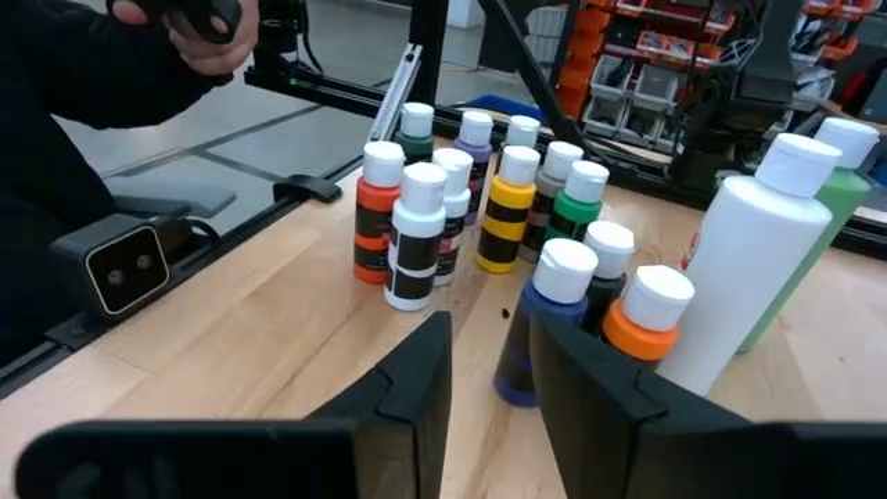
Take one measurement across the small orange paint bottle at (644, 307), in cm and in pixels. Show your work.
Actual size: about 3.2 cm
Edges: (624, 295), (678, 329)
Apparent size = sqrt((678 - 624)^2 + (329 - 295)^2) = 64 px
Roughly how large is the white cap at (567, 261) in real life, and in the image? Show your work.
Actual size: about 3.1 cm
Edges: (553, 299), (575, 241)
Apparent size = sqrt((575 - 553)^2 + (299 - 241)^2) = 62 px
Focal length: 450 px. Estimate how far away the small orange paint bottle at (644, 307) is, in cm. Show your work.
Distance from the camera = focal length * actual size / apparent size = 450 * 3.2 / 64 = 22.5 cm
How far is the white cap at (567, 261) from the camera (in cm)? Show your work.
Distance from the camera = focal length * actual size / apparent size = 450 * 3.1 / 62 = 22.5 cm
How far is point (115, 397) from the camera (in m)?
0.225
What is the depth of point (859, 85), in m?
1.682
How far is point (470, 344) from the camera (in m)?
0.294
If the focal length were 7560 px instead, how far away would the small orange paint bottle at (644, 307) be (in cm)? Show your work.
Distance from the camera = focal length * actual size / apparent size = 7560 * 3.2 / 64 = 378.0 cm
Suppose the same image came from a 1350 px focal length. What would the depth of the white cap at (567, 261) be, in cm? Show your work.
Distance from the camera = focal length * actual size / apparent size = 1350 * 3.1 / 62 = 67.5 cm
